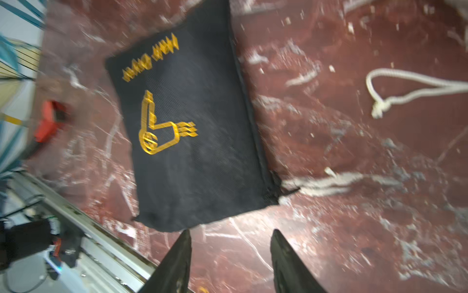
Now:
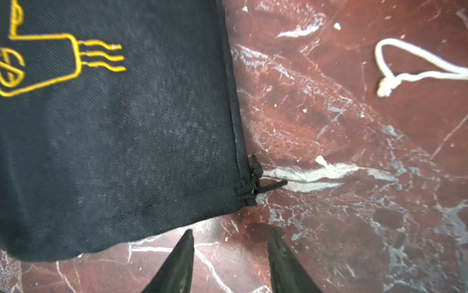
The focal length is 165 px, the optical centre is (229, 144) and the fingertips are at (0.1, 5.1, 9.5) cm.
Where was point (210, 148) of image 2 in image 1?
[244, 169]
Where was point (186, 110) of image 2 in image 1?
[228, 149]
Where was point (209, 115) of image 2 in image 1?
[241, 150]
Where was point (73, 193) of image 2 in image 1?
[178, 197]
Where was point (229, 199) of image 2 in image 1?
[259, 201]
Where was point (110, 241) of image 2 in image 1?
[195, 223]
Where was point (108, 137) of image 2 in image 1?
[191, 168]
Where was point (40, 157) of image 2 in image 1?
[163, 181]
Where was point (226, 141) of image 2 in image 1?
[253, 165]
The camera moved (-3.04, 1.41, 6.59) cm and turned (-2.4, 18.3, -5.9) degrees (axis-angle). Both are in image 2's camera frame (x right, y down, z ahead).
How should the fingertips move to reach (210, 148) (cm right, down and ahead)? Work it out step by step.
Match in image 1: (244, 169)
Lens distortion: small
Corrected for the turn = (244, 169) rotated by (2.4, -18.3, 5.9) degrees = (188, 161)
Parallax in x = 188 − 210 = -22 px
Pixels from centre = 188 − 229 = -41 px
Depth = (focal length × move right − pixels from centre × move ahead) / parallax = (165 × (-3.04) − (-41) × 6.59) / (-22) = (-501.6 − (-270.19)) / (-22) = -231.41 / (-22) = 10.5 cm
Right of the camera = (x − centre x) × depth / focal length = (210 − 229) × 10.5 / 165 = -1.2 cm
Down from the camera = (y − centre y) × depth / focal length = (148 − 144) × 10.5 / 165 = 0.3 cm
Offset = (right, down, depth) − fingertips = (-1.2, 0.3, 10.5) − (0.1, 5.1, 9.5) = (-1.3, -4.8, 1.0) cm
Between the fingers? no
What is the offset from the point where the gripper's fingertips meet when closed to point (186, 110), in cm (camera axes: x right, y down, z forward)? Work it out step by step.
Match in image 1: (228, 149)
Lens distortion: small
Corrected for the turn = (228, 149) rotated by (2.4, -18.3, 5.9) degrees = (173, 139)
Parallax in y = 139 − 110 = 29 px
Pixels from centre = 139 − 144 = -5 px
Depth = (focal length × move down − pixels from centre × move ahead) / parallax = (165 × 1.41 − (-5) × 6.59) / 29 = (232.65 − (-32.95)) / 29 = 265.6 / 29 = 9.2 cm
Right of the camera ≈ -2.4 cm
Down from the camera ≈ -1.7 cm
Offset = (right, down, depth) − fingertips = (-2.4, -1.7, 9.2) − (0.1, 5.1, 9.5) = (-2.5, -6.8, -0.3) cm
Between the fingers? no
